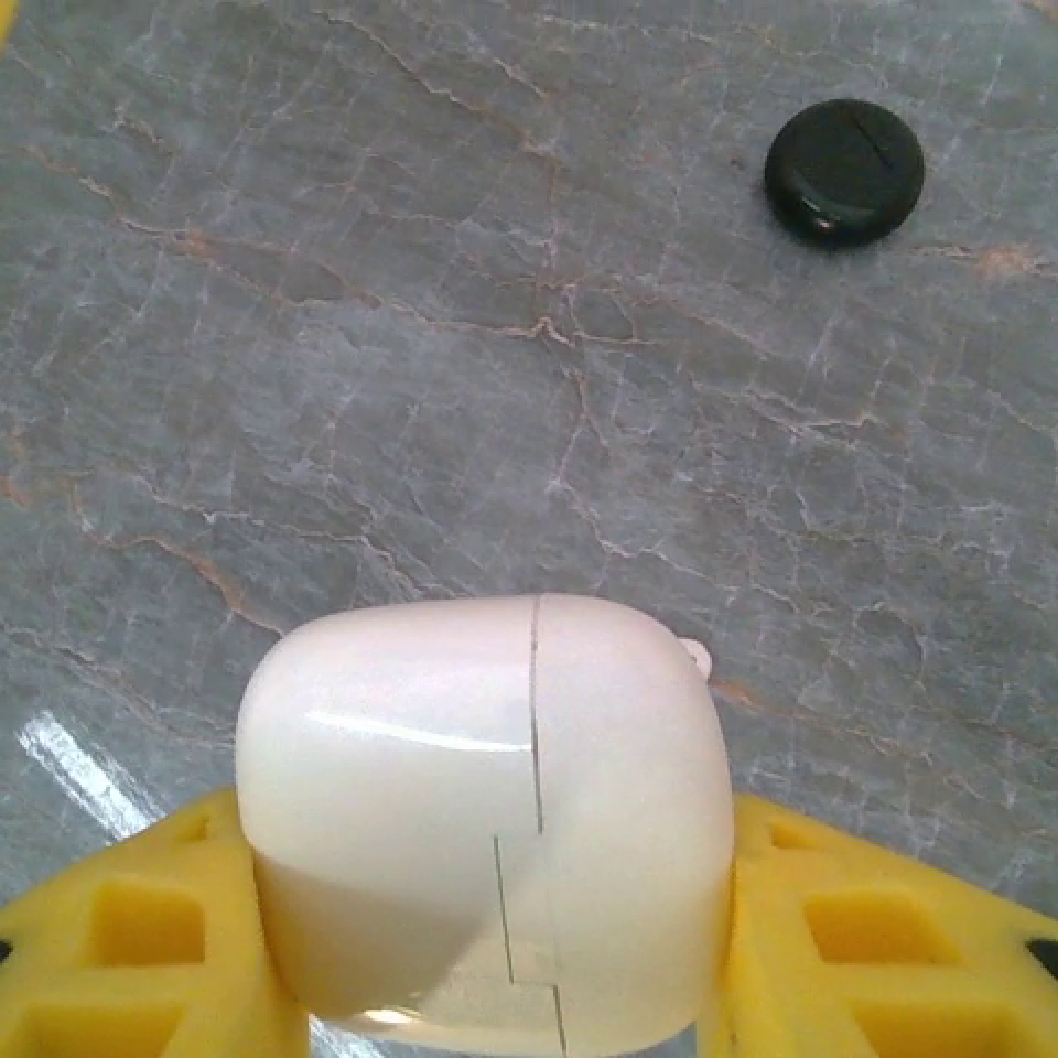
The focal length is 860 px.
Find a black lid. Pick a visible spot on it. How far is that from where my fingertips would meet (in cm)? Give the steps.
Where the fingertips would meet: pixel (514, 845), depth: about 9.3 cm
Black lid: pixel (843, 164), depth: about 26.9 cm
Forward = object depth - fingertip depth = 26.9 - 9.3 = 17.6 cm
Right of the fingertips: about 10.4 cm
Down from the fingertips: about -14.8 cm
Straight-line distance = sqrt(forward^2 + right^2 + down^2) = sqrt(17.6^2 + 10.4^2 + (-14.8)^2) = 25.2 cm
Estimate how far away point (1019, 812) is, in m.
0.242
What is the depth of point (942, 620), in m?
0.255
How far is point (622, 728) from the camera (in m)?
0.068
